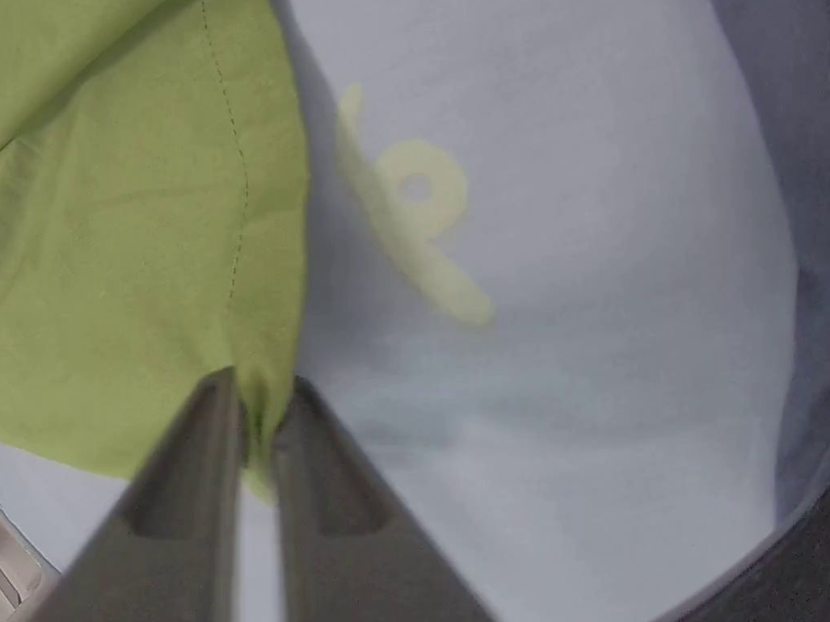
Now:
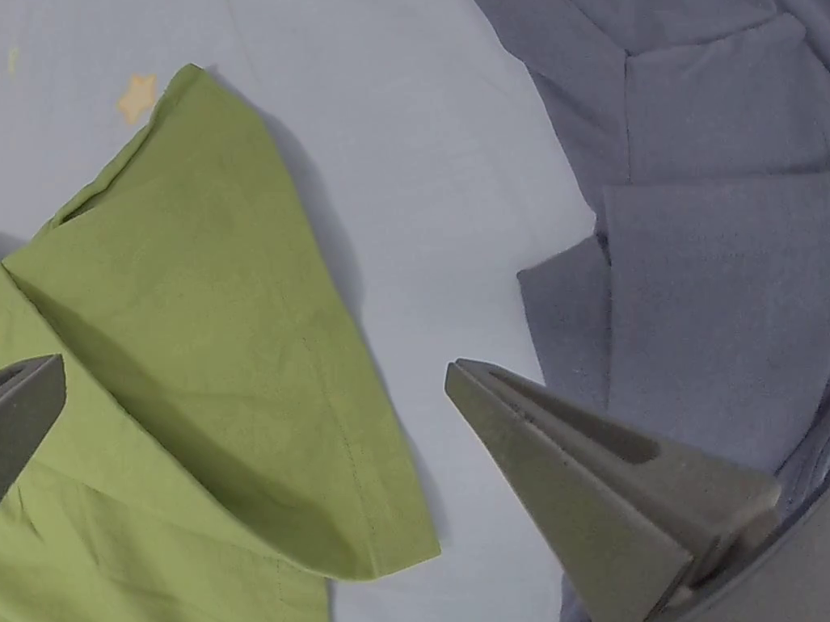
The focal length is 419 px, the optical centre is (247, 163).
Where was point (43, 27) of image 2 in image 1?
out of view
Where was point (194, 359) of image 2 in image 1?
[118, 122]
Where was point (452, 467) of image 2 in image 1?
[546, 188]
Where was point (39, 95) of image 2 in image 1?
out of view
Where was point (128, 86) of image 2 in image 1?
out of view
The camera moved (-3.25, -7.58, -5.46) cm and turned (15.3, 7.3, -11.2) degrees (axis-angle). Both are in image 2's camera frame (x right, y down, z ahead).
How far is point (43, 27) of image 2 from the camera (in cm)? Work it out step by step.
Match in image 1: out of view, so can't triangulate
Depth ≈ 37.6 cm
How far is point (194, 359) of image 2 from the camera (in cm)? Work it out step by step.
Match in image 1: (118, 122)
Lens distortion: too large to triangulate
Depth ≈ 17.6 cm
